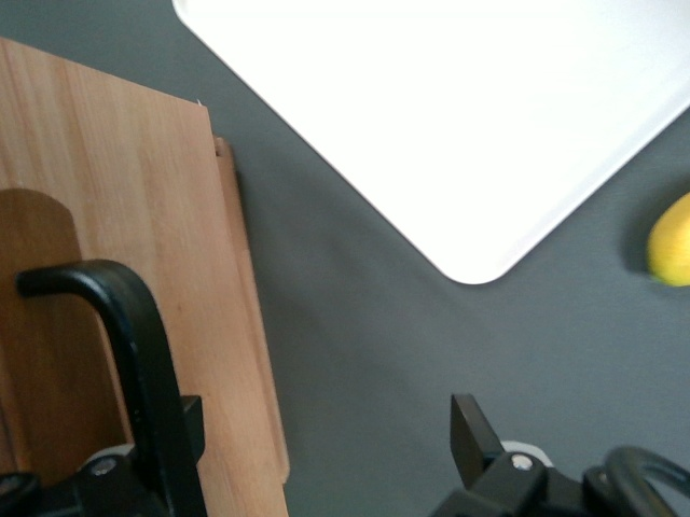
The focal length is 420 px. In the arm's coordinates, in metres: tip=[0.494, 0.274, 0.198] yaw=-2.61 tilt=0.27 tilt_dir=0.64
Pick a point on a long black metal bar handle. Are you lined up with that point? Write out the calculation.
Long black metal bar handle: at (129, 345)
Going straight down, the gripper lands at: (407, 282)
Gap right in the image ≈ -0.031 m
Gap up in the image ≈ 0.040 m, after correcting for the viewing angle (in raw pixels, the point is below the landing spot)
Image right, in the arm's axes = (cos(yaw), sin(yaw)) = (cos(-2.61), sin(-2.61)) = (-0.862, -0.507)
Image up, in the arm's axes = (-sin(yaw), cos(yaw)) = (0.507, -0.862)
Move = gap right × image right + gap up × image up = -0.031 × (-0.862, -0.507) + 0.040 × (0.507, -0.862) = (0.047, -0.019) m
New position = tip + move = (0.494, 0.274) + (0.047, -0.019) = (0.541, 0.255) m
Distance to move = √(0.047² + (-0.019)²) = 0.051 m
Lined up (within 0.02 m)? 0.051 ≥ 0.02, so no
